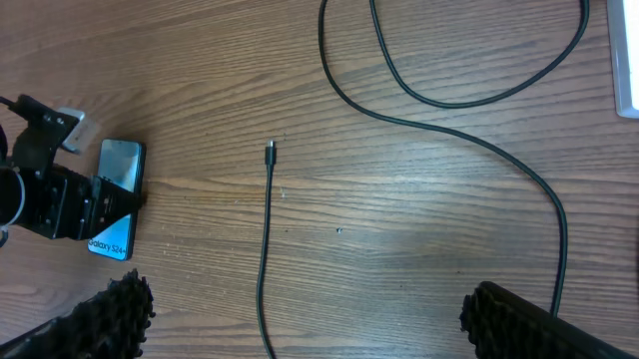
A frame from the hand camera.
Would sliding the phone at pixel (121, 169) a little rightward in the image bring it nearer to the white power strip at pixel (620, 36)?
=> yes
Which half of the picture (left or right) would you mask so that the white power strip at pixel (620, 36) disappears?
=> right
